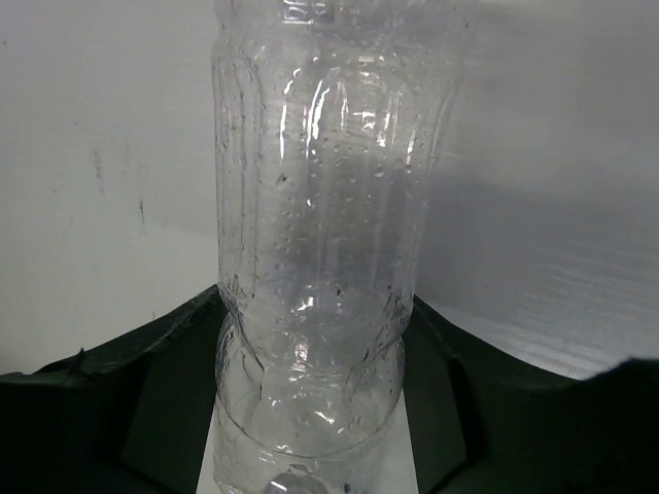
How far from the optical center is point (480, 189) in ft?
0.429

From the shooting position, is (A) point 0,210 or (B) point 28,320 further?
(B) point 28,320

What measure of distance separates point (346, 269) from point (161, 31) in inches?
4.28

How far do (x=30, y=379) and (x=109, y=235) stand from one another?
0.140 meters

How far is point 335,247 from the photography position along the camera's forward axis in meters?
0.127

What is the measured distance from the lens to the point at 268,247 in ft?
0.424

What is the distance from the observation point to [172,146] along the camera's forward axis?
15.8cm

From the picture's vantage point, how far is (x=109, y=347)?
89 mm

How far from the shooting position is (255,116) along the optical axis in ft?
0.400

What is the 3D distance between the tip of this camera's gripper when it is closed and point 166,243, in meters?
0.072

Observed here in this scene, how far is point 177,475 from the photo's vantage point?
9.9 cm

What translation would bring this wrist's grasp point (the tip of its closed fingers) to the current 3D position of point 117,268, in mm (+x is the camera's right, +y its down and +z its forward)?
(-92, -9, 38)

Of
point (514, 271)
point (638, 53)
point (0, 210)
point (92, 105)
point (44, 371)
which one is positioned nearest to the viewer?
point (44, 371)

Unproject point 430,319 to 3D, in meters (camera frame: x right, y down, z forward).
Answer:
(0.028, 0.019, 0.110)

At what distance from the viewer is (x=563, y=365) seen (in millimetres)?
142

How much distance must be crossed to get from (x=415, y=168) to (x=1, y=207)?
0.200m

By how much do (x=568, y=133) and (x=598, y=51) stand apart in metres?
0.022

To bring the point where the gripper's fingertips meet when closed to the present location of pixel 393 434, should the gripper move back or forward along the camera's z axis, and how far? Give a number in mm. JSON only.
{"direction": "forward", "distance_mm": 22}

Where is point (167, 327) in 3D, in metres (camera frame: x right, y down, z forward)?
(-0.041, 0.019, 0.102)

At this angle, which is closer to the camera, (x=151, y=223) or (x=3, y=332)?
(x=151, y=223)

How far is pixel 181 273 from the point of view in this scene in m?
0.177

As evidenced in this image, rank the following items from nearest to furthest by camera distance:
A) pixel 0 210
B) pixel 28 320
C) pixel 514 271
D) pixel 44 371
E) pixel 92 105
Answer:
pixel 44 371
pixel 514 271
pixel 92 105
pixel 0 210
pixel 28 320

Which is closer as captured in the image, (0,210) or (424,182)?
(424,182)

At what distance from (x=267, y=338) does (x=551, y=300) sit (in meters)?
0.097

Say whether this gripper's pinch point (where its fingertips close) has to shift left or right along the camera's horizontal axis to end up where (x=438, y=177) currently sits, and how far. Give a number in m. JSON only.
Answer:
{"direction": "right", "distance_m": 0.042}

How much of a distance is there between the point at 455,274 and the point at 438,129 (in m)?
0.050

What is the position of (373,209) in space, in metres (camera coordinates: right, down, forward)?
(0.014, -0.013, 0.126)
